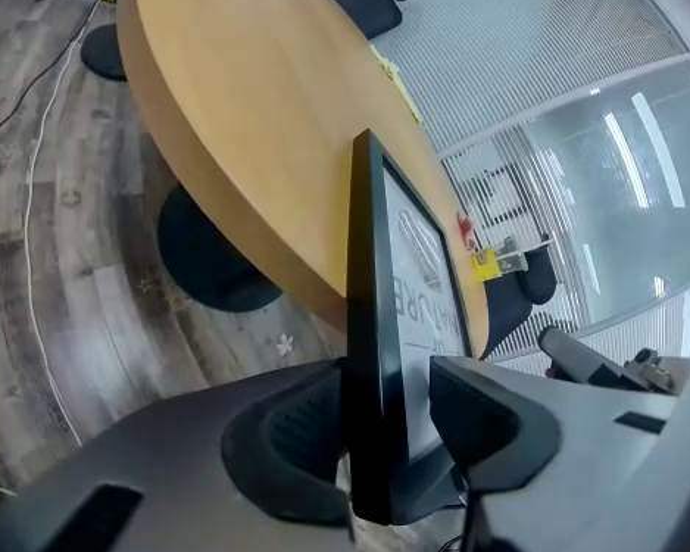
> Depth ordering question: the surface at (549, 155) in front of the surface at (368, 78) relative to the camera?
[A] No [B] Yes
A
> what is distance between the surface at (368, 78) and the surface at (539, 94)
[A] 43.3 cm [B] 92.3 cm
B
> How far away from the viewer does the surface at (506, 333) sit?
[A] 79.6 cm [B] 504.1 cm [C] 272.4 cm [D] 147.2 cm
A
> What's the range from the camera to the surface at (568, 212)?
[A] 64.0 cm [B] 42.5 cm
A
> How much distance separates the camera from the surface at (539, 94)?
[A] 104.9 cm [B] 52.1 cm
B
> So how far away from us is the surface at (421, 100) in this picture?
[A] 818.0 cm [B] 81.0 cm [C] 378.4 cm [D] 175.0 cm
B
> Is the surface at (587, 192) out past 20 cm from the camera?
[A] Yes [B] No
A
> Measure how far the surface at (421, 100) and the surface at (587, 192) are from each other.
[A] 53.5 cm [B] 88.9 cm [C] 19.4 cm [D] 32.2 cm
B
